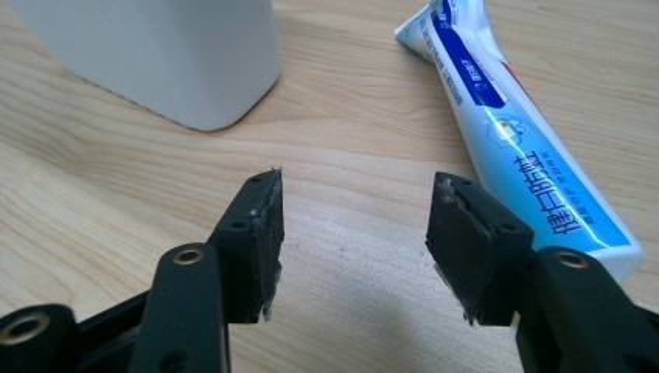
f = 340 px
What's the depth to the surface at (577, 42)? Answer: 8.6 inches.
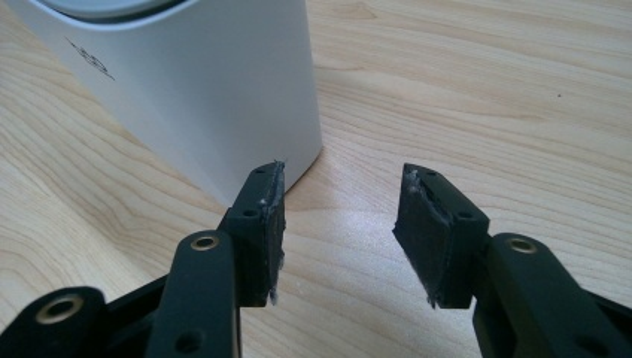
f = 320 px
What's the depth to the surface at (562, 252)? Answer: 5.6 inches.
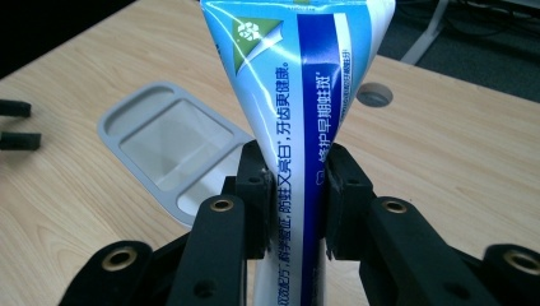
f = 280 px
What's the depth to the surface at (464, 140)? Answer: 12.7 inches.
